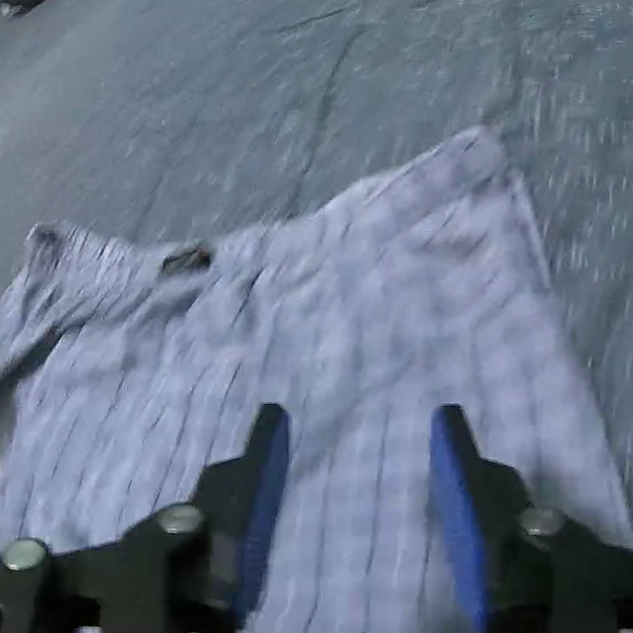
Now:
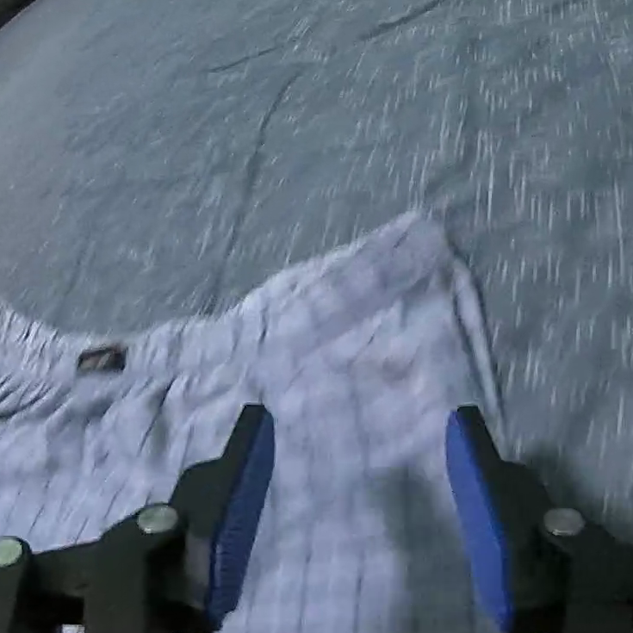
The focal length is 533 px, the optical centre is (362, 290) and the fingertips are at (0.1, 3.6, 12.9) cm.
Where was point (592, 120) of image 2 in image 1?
[619, 70]
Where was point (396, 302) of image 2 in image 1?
[466, 195]
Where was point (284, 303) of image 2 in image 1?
[366, 202]
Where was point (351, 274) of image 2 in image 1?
[430, 170]
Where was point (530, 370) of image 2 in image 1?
[574, 257]
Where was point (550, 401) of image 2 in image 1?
[593, 279]
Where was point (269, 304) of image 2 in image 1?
[352, 203]
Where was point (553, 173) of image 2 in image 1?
[588, 109]
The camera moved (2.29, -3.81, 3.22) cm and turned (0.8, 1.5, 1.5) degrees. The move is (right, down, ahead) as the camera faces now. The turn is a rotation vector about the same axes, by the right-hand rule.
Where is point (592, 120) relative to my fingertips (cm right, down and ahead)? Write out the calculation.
Match in image 1: (619, 70)
Lens distortion: too large to triangulate
Estimated depth ≈ 19.7 cm
Right of the camera ≈ 9.5 cm
Down from the camera ≈ -7.0 cm
Offset = (right, down, depth) − fingertips = (9.5, -7.0, 19.7) − (0.1, 3.6, 12.9) = (9.4, -10.6, 6.8) cm
Between the fingers? no
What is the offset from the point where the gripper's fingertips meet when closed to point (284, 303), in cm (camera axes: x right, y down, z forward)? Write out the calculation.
Match in image 1: (366, 202)
Lens distortion: small
Without the rotation = (366, 202) rotated by (-0.8, -1.5, -1.5) degrees = (350, 210)
Shift in y = 210 − 303 = -93 px
Pixels from centre = 210 − 290 = -80 px
Depth = (focal length × move down − pixels from centre × move ahead) ÷ shift = (533 × (-3.81) − (-80) × 3.22) ÷ (-93) = (-2030.73 − (-257.6)) ÷ (-93) = -1773.13 ÷ (-93) = 19.1 cm
Right of the camera = (x − centre x) × depth ÷ focal length = (284 − 362) × 19.1 ÷ 533 = -2.8 cm
Down from the camera = (y − centre y) × depth ÷ focal length = (303 − 290) × 19.1 ÷ 533 = 0.5 cm
Offset = (right, down, depth) − fingertips = (-2.8, 0.5, 19.1) − (0.1, 3.6, 12.9) = (-2.9, -3.1, 6.2) cm
Between the fingers? no
